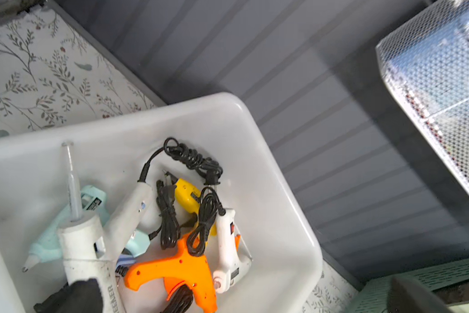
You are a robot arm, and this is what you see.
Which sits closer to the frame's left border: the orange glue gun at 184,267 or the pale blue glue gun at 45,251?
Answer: the pale blue glue gun
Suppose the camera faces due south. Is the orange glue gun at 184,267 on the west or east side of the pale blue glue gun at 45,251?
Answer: west
